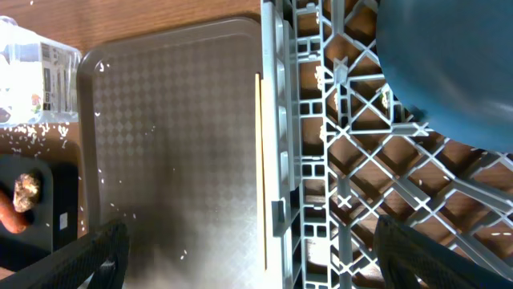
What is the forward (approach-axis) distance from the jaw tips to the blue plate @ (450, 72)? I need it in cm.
Estimated 10 centimetres.
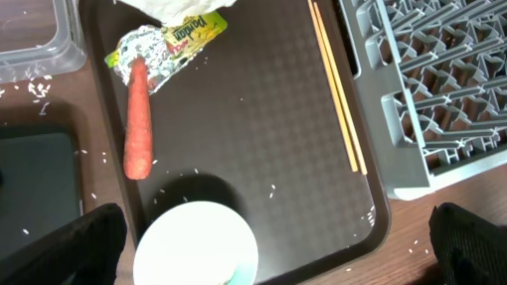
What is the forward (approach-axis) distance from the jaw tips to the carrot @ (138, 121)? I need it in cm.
Estimated 23 centimetres.
